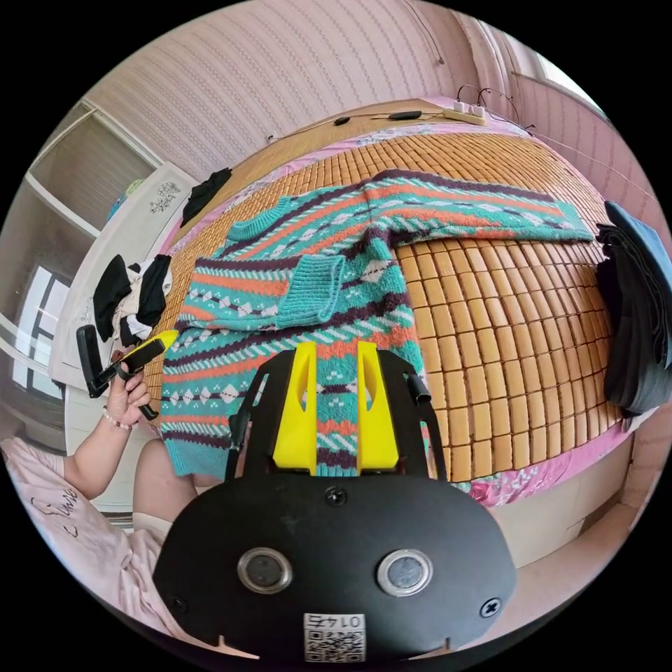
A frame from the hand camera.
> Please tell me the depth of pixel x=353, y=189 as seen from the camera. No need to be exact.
roughly 346 millimetres
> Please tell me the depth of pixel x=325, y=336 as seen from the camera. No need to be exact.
roughly 253 millimetres
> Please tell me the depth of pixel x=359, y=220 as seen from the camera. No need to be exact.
roughly 303 millimetres
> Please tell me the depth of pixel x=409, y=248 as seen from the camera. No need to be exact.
roughly 249 millimetres
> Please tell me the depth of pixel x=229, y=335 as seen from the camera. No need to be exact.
roughly 329 millimetres
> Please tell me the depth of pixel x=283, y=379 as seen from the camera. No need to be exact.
roughly 90 millimetres
